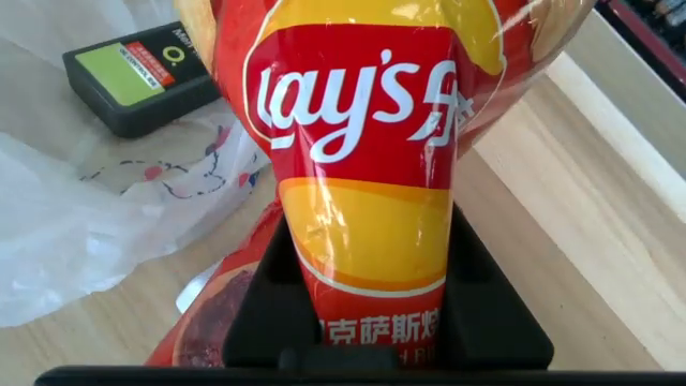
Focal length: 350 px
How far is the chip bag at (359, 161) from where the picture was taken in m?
0.065 m.

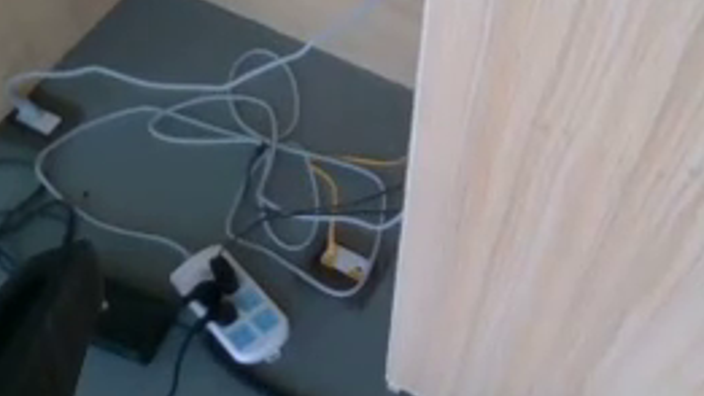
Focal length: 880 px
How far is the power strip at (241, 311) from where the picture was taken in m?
1.088 m.

